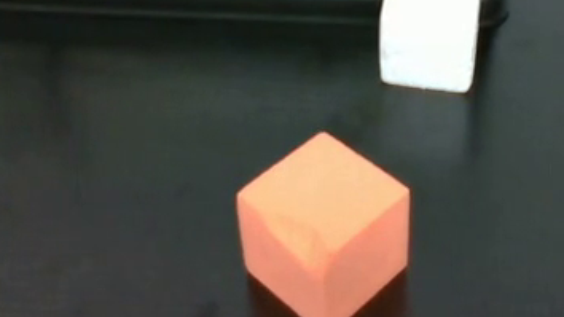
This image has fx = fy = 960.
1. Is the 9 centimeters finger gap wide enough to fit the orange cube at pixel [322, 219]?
Yes.
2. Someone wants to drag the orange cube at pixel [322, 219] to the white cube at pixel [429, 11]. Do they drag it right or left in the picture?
Right.
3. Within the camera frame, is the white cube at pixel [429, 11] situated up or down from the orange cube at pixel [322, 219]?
Up.
